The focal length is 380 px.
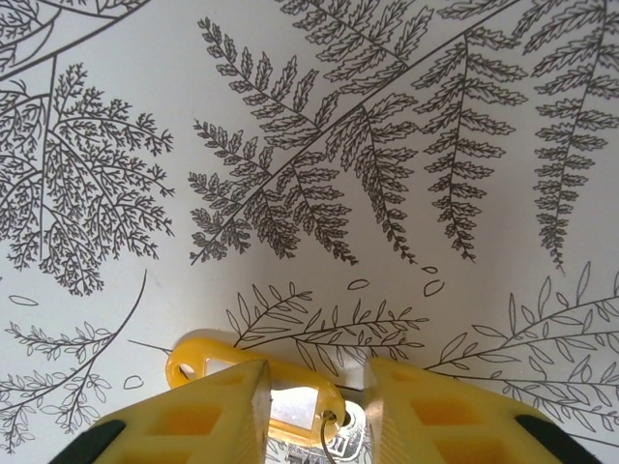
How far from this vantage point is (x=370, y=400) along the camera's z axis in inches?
3.29

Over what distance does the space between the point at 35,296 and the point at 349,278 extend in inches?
3.51

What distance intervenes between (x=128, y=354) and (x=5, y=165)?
0.194 feet

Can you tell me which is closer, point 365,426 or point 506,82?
point 506,82

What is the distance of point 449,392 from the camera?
0.071 metres

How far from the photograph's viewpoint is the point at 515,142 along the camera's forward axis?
0.248ft

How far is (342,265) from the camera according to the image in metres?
0.088

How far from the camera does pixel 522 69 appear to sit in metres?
0.072

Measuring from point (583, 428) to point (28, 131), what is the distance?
15.3 cm

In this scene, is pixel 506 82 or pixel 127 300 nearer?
pixel 506 82

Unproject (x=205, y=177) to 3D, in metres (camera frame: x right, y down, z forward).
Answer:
(-0.025, -0.013, 0.089)

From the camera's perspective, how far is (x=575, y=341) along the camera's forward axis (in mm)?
83

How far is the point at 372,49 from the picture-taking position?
76 millimetres

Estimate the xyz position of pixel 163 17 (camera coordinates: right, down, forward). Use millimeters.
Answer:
(-32, -47, 81)

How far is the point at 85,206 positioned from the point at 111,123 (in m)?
0.023

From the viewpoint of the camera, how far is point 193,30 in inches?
3.18
